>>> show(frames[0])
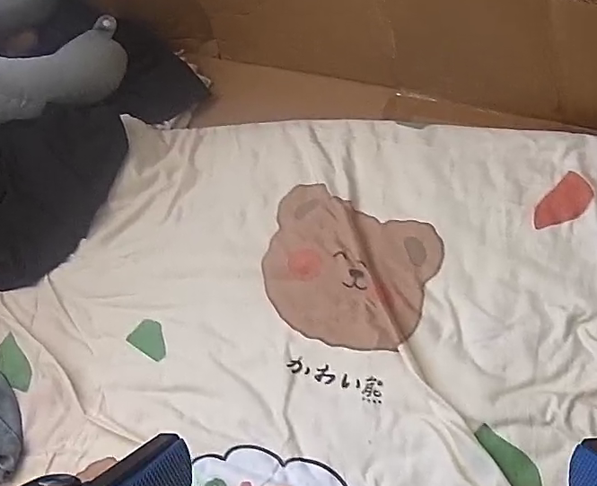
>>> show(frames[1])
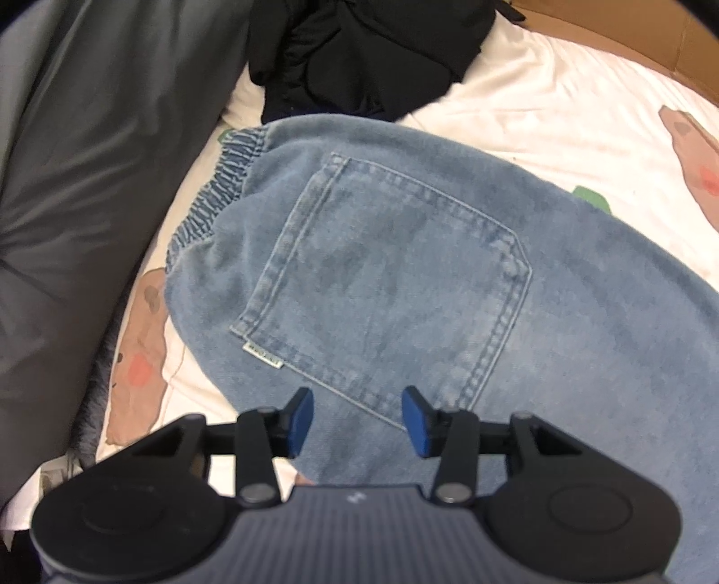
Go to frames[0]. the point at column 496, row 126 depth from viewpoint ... 76 centimeters
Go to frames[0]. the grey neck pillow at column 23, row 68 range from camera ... 79 centimeters
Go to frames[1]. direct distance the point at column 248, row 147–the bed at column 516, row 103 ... 25 centimeters
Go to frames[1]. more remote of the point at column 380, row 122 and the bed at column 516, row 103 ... the bed at column 516, row 103
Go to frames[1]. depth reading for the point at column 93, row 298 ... 28 centimeters
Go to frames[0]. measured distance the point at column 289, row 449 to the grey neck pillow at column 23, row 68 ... 58 centimeters
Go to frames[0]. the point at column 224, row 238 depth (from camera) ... 75 centimeters
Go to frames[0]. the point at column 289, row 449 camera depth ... 59 centimeters
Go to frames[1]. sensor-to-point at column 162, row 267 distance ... 31 centimeters
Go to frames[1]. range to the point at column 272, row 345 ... 21 centimeters
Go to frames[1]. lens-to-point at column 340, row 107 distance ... 27 centimeters
